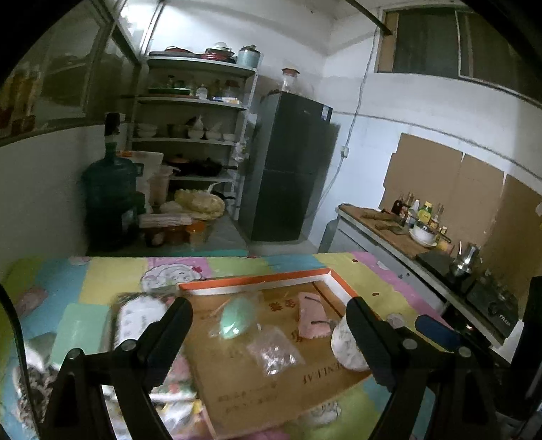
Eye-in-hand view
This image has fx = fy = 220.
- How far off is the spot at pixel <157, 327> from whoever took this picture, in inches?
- 3.0 in or so.
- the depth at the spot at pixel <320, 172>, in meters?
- Looks like 2.255 m.
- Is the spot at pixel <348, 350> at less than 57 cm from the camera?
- Yes
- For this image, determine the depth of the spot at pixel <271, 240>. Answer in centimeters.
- Estimated at 228.8 cm.
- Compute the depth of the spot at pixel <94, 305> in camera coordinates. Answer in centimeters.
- About 17.2 cm.
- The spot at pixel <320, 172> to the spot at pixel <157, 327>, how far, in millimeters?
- My estimate is 2322 mm.
